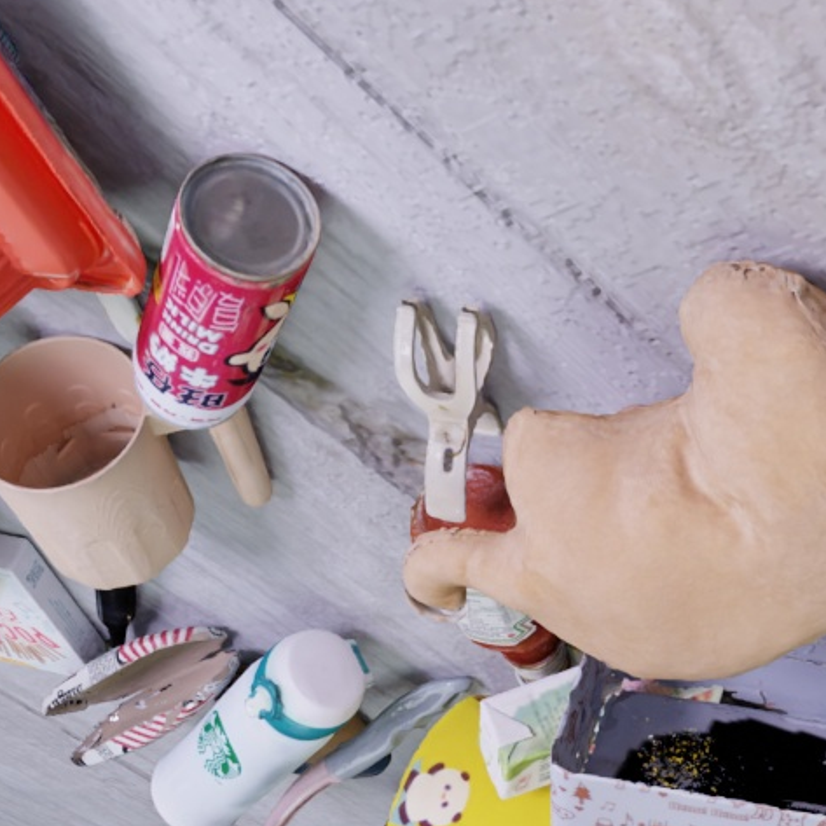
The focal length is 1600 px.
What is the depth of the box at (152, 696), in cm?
103.5
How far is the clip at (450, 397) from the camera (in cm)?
66.3
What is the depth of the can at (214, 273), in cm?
63.6
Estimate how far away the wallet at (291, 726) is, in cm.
107.9
